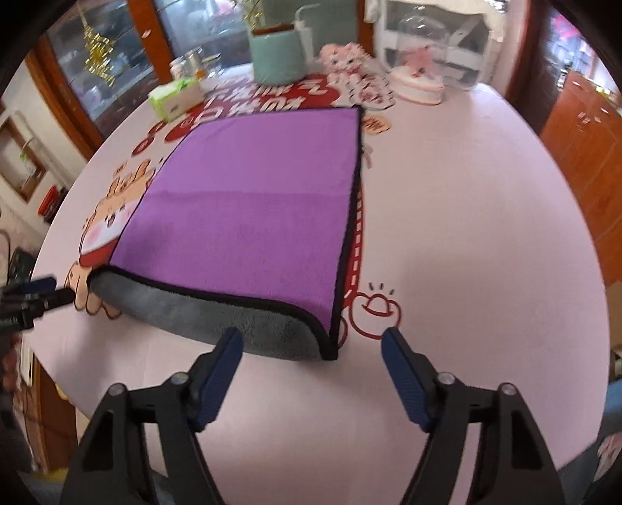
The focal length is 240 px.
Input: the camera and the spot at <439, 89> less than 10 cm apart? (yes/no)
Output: No
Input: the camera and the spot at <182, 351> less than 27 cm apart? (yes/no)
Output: Yes
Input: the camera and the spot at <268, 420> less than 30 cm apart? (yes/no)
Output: Yes
